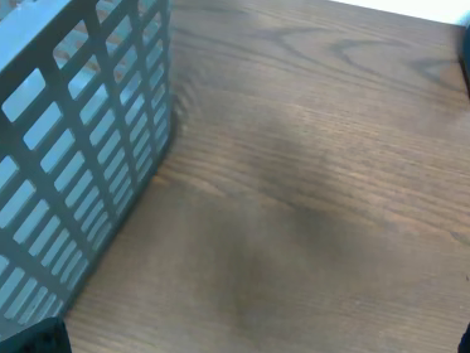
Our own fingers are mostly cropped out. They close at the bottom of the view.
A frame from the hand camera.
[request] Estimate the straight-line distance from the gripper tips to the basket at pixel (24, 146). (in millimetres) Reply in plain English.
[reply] The gap between the jaw tips and the basket at pixel (24, 146) is about 161 millimetres.
